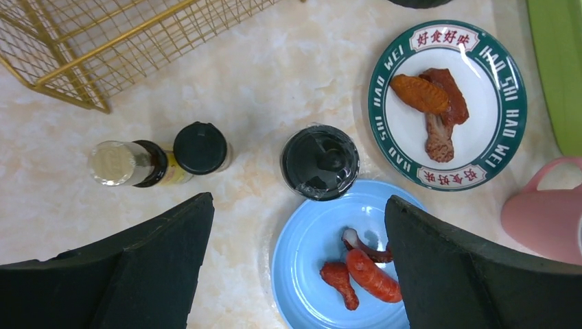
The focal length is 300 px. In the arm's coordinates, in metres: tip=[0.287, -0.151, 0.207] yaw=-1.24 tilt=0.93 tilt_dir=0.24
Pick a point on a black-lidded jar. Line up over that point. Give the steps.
Black-lidded jar: pixel (202, 150)
Spot straight below the gripper: (274, 190)
Gap right in the image ≈ -0.061 m
Gap up in the image ≈ 0.034 m
Image right, in the arm's axes = (cos(yaw), sin(yaw)) = (cos(-1.24), sin(-1.24)) = (0.325, -0.946)
Image up, in the arm's axes = (-sin(yaw), cos(yaw)) = (0.946, 0.325)
Move = gap right * image right + gap up * image up = -0.061 * (0.325, -0.946) + 0.034 * (0.946, 0.325) = (0.012, 0.069) m
New position = tip + move = (0.287, -0.151) + (0.012, 0.069) = (0.299, -0.082) m
Length of the move = sqrt(0.012^2 + 0.069^2) = 0.070 m
Lined up before the move (within 0.02 m)? 0.070 >= 0.02, so no
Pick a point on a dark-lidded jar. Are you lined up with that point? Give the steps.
Dark-lidded jar: pixel (136, 164)
Spot straight below the gripper: (274, 190)
Gap right in the image ≈ -0.093 m
Gap up in the image ≈ 0.020 m
Image right, in the arm's axes = (cos(yaw), sin(yaw)) = (cos(-1.24), sin(-1.24)) = (0.325, -0.946)
Image up, in the arm's axes = (-sin(yaw), cos(yaw)) = (0.946, 0.325)
Move = gap right * image right + gap up * image up = -0.093 * (0.325, -0.946) + 0.020 * (0.946, 0.325) = (-0.011, 0.094) m
New position = tip + move = (0.287, -0.151) + (-0.011, 0.094) = (0.276, -0.057) m
Length of the move = sqrt((-0.011)^2 + 0.094^2) = 0.095 m
Lined up (within 0.02 m)? 0.095 >= 0.02, so no
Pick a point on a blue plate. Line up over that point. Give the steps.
Blue plate: pixel (309, 301)
Spot straight below the gripper: (274, 190)
Gap right in the image ≈ 0.041 m
Gap up in the image ≈ -0.126 m
Image right, in the arm's axes = (cos(yaw), sin(yaw)) = (cos(-1.24), sin(-1.24)) = (0.325, -0.946)
Image up, in the arm's axes = (-sin(yaw), cos(yaw)) = (0.946, 0.325)
Move = gap right * image right + gap up * image up = 0.041 * (0.325, -0.946) + (-0.126) * (0.946, 0.325) = (-0.106, -0.080) m
New position = tip + move = (0.287, -0.151) + (-0.106, -0.080) = (0.181, -0.231) m
Length of the move = sqrt((-0.106)^2 + (-0.080)^2) = 0.133 m
Lined up before the move (within 0.02 m)? 0.133 >= 0.02, so no
